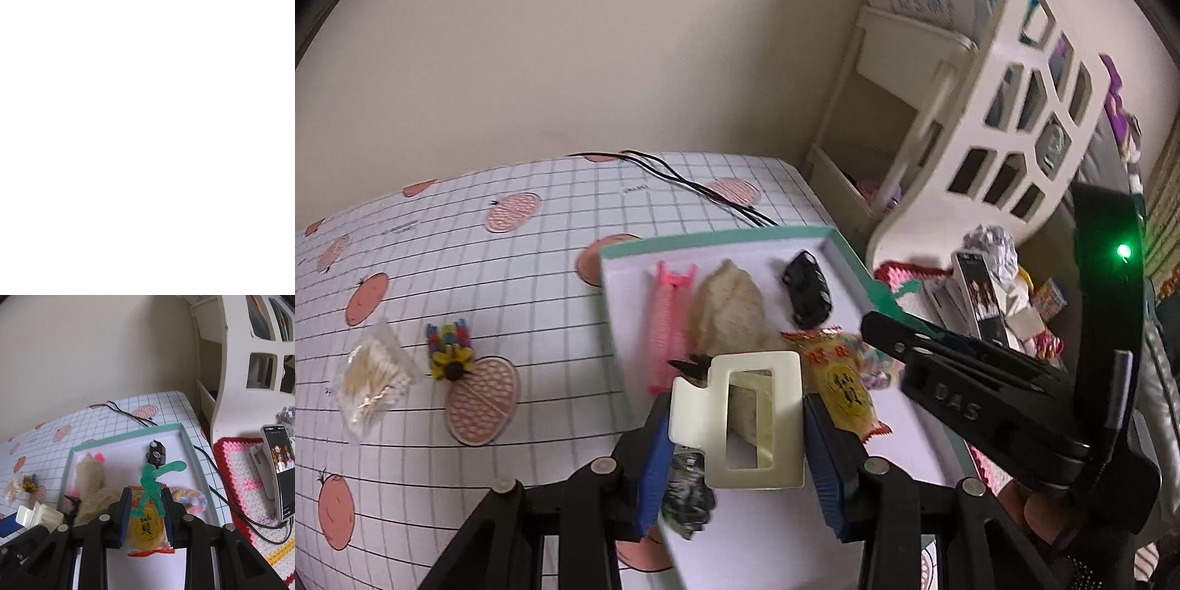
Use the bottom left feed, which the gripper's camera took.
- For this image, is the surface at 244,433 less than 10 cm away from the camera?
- No.
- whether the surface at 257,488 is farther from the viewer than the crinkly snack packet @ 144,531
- Yes.
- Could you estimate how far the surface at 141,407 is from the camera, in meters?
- About 0.377 m.
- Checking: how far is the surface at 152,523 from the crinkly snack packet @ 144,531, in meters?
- About 0.014 m.
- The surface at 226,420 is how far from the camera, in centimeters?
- About 22.2 cm.
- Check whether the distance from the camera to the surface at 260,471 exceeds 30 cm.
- No.
